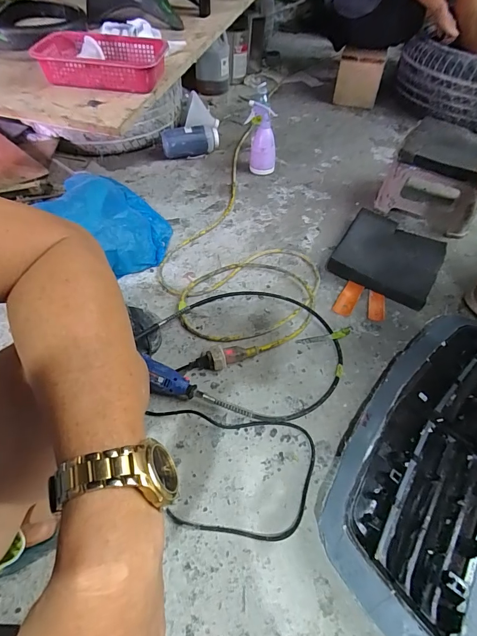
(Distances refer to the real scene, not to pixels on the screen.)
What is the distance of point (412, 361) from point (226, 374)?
1.246ft

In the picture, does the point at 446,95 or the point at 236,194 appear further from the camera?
the point at 446,95

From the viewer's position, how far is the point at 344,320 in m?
0.837

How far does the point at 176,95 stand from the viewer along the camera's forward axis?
1275 millimetres

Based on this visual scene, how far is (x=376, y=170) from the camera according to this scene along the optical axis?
1249mm

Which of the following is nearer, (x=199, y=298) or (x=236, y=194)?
(x=199, y=298)

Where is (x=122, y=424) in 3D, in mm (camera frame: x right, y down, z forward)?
(-66, 61, 207)

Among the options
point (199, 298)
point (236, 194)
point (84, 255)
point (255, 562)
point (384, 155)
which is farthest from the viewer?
point (384, 155)

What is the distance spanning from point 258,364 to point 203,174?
734 mm

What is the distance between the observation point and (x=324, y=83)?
5.484 feet

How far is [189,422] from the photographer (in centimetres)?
68.1

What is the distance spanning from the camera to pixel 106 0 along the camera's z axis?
856 millimetres

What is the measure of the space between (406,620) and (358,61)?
1716 millimetres

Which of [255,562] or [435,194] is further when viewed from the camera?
[435,194]

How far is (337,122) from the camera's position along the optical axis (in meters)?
1.453

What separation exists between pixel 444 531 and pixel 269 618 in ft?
0.943

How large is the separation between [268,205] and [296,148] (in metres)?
0.390

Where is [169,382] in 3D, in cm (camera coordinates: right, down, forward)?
(-13.0, 12.0, 68.0)

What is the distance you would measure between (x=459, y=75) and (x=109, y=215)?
1324 millimetres

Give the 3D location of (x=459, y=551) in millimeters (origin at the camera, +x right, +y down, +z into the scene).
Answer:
(325, 343, 536)

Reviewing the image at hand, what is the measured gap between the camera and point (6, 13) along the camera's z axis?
2.557 feet

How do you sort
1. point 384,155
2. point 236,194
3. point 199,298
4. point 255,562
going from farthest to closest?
point 384,155
point 236,194
point 199,298
point 255,562

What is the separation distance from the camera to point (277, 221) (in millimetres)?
1069
